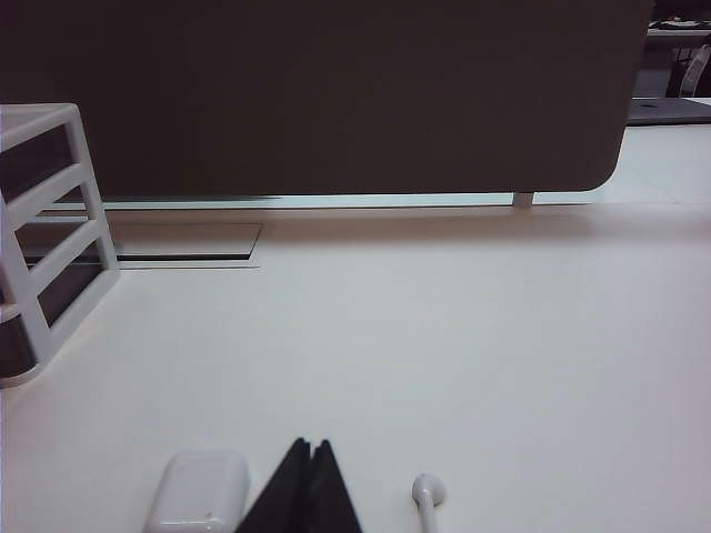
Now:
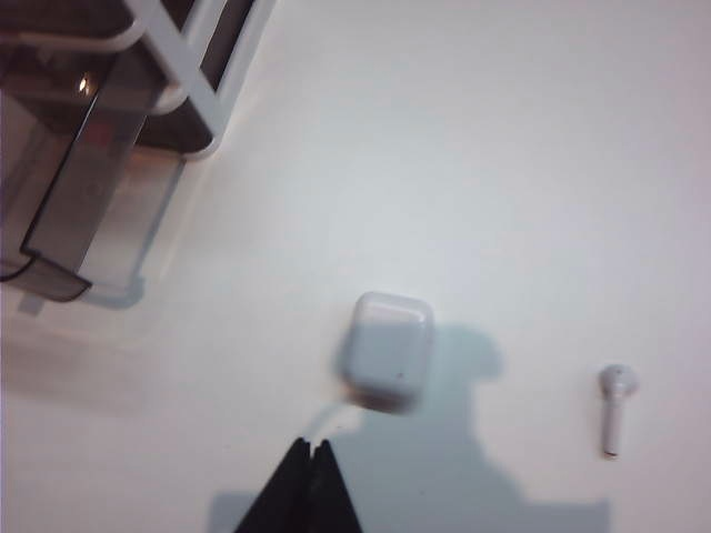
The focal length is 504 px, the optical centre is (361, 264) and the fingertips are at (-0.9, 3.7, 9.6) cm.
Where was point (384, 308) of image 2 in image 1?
[195, 457]
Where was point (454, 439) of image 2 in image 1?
out of view
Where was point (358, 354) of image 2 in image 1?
[163, 503]
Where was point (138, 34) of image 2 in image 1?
out of view
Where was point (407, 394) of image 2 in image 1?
[216, 530]
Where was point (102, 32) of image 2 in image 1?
out of view
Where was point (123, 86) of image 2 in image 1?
out of view
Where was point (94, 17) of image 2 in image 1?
out of view
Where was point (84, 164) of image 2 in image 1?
out of view
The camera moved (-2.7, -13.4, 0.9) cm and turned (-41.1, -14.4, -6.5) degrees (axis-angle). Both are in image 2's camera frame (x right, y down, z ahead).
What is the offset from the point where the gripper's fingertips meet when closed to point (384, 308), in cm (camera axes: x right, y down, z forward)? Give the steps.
Same point in image 1: (195, 457)
Lens distortion: small
With the camera's turn undone = (195, 457) rotated by (41.1, 14.4, 6.5) degrees = (333, 65)
Disparity in y = 65 − 308 = -243 px
Pixels from centre = 65 − 264 = -199 px
Depth = (focal length × move down − pixels from centre × move ahead) ÷ disparity = (504 × (-13.4) − (-199) × 0.9) ÷ (-243) = (-6753.6 − (-179.1)) ÷ (-243) = -6574.5 ÷ (-243) = 27.1 cm
Right of the camera = (x − centre x) × depth ÷ focal length = (384 − 361) × 27.1 ÷ 504 = 1.2 cm
Down from the camera = (y − centre y) × depth ÷ focal length = (308 − 264) × 27.1 ÷ 504 = 2.4 cm
From the fingertips = (right, down, depth) − fingertips = (1.2, 2.4, 27.1) − (-0.9, 3.7, 9.6) = (2.1, -1.3, 17.5) cm
Would the fingertips close on that exact spot? no
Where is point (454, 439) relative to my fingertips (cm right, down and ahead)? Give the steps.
Same point in image 1: out of view, so can't triangulate
Depth by eye ≈ 26.0 cm
Right of the camera = (x − centre x) × depth ÷ focal length = (454 − 361) × 26.0 ÷ 504 = 4.8 cm
Down from the camera = (y − centre y) × depth ÷ focal length = (439 − 264) × 26.0 ÷ 504 = 9.0 cm
From the fingertips = (right, down, depth) − fingertips = (4.8, 9.0, 26.0) − (-0.9, 3.7, 9.6) = (5.7, 5.3, 16.4) cm
Would the fingertips close on that exact spot? no
